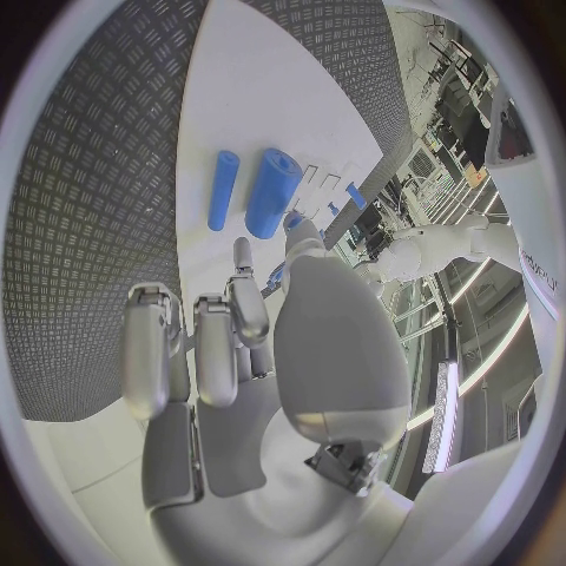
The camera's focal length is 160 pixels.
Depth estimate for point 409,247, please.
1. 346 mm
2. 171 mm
1. 346 mm
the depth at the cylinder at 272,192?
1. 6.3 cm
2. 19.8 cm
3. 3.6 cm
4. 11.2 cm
4. 11.2 cm
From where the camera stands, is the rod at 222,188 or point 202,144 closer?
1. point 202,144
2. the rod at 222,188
1. point 202,144
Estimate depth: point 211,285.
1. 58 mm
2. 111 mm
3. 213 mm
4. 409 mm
3. 213 mm
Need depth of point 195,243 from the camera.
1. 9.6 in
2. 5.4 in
2. 5.4 in
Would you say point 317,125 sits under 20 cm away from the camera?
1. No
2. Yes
2. Yes
